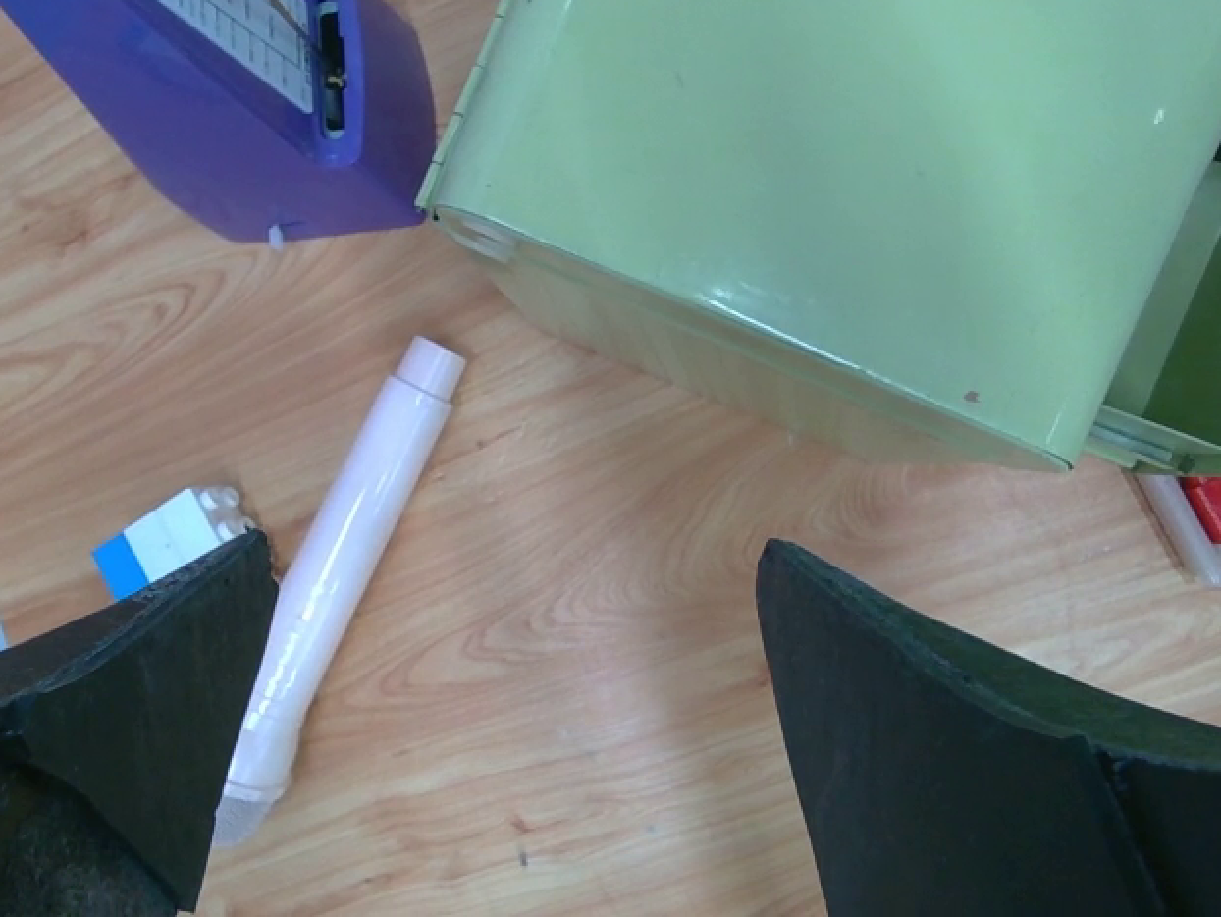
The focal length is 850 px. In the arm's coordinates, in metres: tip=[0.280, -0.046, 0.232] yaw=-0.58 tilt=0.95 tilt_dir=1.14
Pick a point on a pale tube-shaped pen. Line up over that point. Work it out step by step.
Pale tube-shaped pen: pixel (342, 564)
Spot straight below the gripper: (621, 519)
Error right in the image ≈ -0.116 m
Error up in the image ≈ -0.020 m
Image right, in the arm's axes = (cos(yaw), sin(yaw)) = (cos(-0.58), sin(-0.58)) = (0.836, -0.548)
Image up, in the arm's axes = (-sin(yaw), cos(yaw)) = (0.548, 0.836)
Move = error right * image right + error up * image up = -0.116 * (0.836, -0.548) + (-0.020) * (0.548, 0.836) = (-0.108, 0.047) m
Goal = tip + move = (0.280, -0.046) + (-0.108, 0.047) = (0.172, 0.001) m
Distance to move = sqrt((-0.108)^2 + 0.047^2) = 0.118 m
Lined up to begin with (within 0.02 m)? 0.118 >= 0.02, so no
